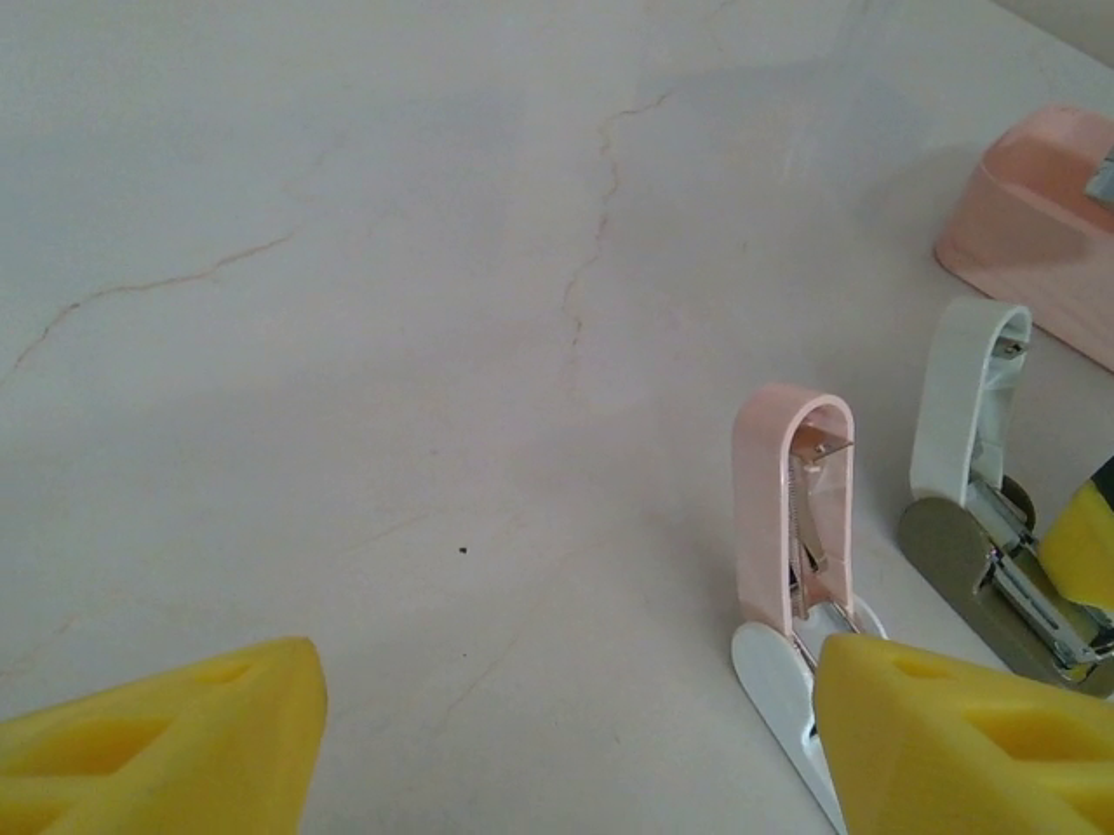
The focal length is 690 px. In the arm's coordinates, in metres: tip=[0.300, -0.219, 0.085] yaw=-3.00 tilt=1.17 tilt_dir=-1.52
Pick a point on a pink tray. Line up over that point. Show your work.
Pink tray: pixel (1027, 216)
Spot straight below the gripper: (504, 791)
Offset right in the picture: about 0.190 m
Offset up in the picture: about 0.197 m
Picture right, in the arm's axes = (cos(yaw), sin(yaw)) = (cos(-3.00), sin(-3.00)) = (-0.990, -0.141)
Picture up, in the arm's axes = (-sin(yaw), cos(yaw)) = (0.141, -0.990)
Move = offset right * picture right + offset up * picture up = 0.190 * (-0.990, -0.141) + 0.197 * (0.141, -0.990) = (-0.160, -0.222) m
New position = tip + move = (0.300, -0.219) + (-0.160, -0.222) = (0.140, -0.441) m
Distance to move = sqrt((-0.160)^2 + (-0.222)^2) = 0.274 m
Already lined up (within 0.02 m)? 0.274 >= 0.02, so no
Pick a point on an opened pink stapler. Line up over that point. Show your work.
Opened pink stapler: pixel (766, 524)
Spot straight below the gripper: (504, 791)
Offset right in the picture: about 0.050 m
Offset up in the picture: about 0.043 m
Picture right, in the arm's axes = (cos(yaw), sin(yaw)) = (cos(-3.00), sin(-3.00)) = (-0.990, -0.141)
Picture up, in the arm's axes = (-sin(yaw), cos(yaw)) = (0.141, -0.990)
Move = offset right * picture right + offset up * picture up = 0.050 * (-0.990, -0.141) + 0.043 * (0.141, -0.990) = (-0.043, -0.050) m
New position = tip + move = (0.300, -0.219) + (-0.043, -0.050) = (0.257, -0.269) m
Distance to move = sqrt((-0.043)^2 + (-0.050)^2) = 0.066 m
Already lined up (within 0.02 m)? 0.066 >= 0.02, so no
